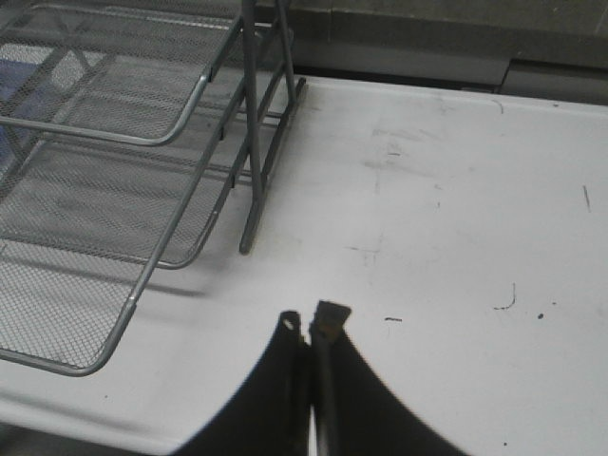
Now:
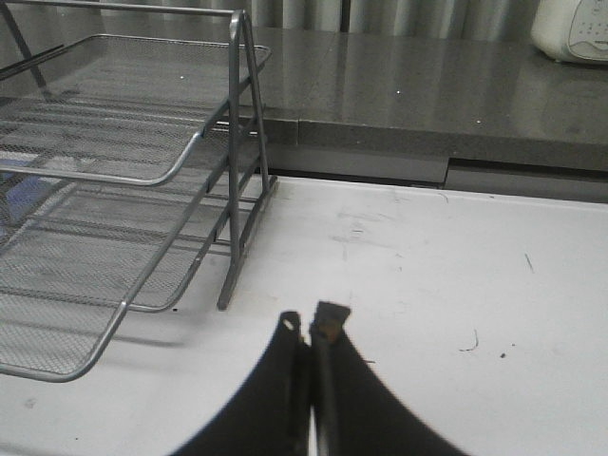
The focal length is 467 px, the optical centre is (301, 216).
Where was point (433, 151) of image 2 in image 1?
[493, 50]
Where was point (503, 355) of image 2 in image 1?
[540, 316]
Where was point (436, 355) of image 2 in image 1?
[468, 314]
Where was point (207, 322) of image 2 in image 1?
[229, 268]
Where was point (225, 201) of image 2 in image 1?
[244, 131]
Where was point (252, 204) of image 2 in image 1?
[277, 120]
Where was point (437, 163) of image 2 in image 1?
[496, 63]
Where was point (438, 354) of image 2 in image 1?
[470, 313]
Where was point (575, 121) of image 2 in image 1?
out of view
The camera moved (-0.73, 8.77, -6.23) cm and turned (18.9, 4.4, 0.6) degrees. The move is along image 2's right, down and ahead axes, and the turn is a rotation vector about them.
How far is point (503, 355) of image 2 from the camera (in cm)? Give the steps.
In image 1: (540, 316)
Lens distortion: small
Without the rotation = (540, 316) rotated by (-18.9, -4.4, -0.6) degrees = (527, 486)
Shift in y = 486 - 355 = 131 px
Pixels from centre = 486 - 216 = 270 px
Depth = (focal length · move down - pixels from centre · move ahead) / shift = (467 · 8.77 - 270 · (-6.23)) / 131 = (4095.59 - (-1682.1)) / 131 = 5777.69 / 131 = 44.1 cm
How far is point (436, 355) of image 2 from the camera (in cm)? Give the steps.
In image 1: (468, 314)
Lens distortion: small
Without the rotation = (468, 314) rotated by (-18.9, -4.4, -0.6) degrees = (450, 487)
Shift in y = 487 - 355 = 132 px
Pixels from centre = 487 - 216 = 271 px
Depth = (focal length · move down - pixels from centre · move ahead) / shift = (467 · 8.77 - 271 · (-6.23)) / 132 = (4095.59 - (-1688.33)) / 132 = 5783.92 / 132 = 43.8 cm
